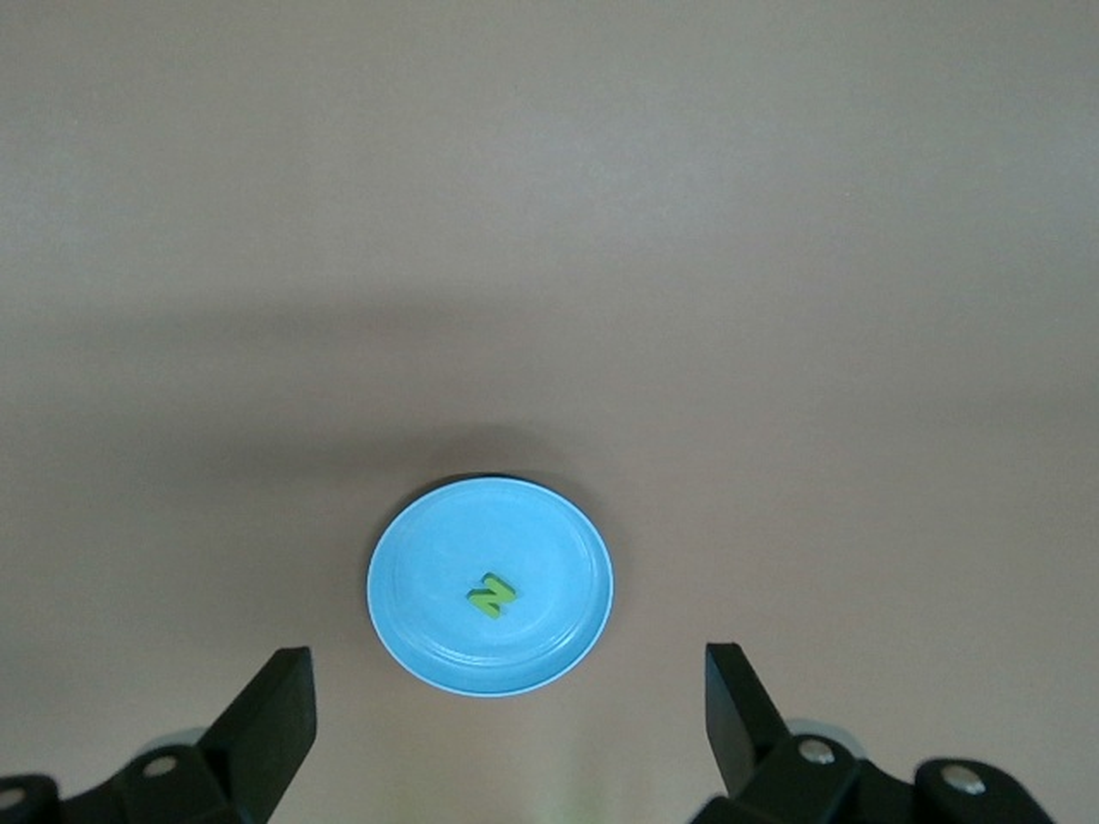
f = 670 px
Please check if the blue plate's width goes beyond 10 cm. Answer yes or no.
Yes

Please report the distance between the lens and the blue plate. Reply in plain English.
Depth: 54.7 cm.

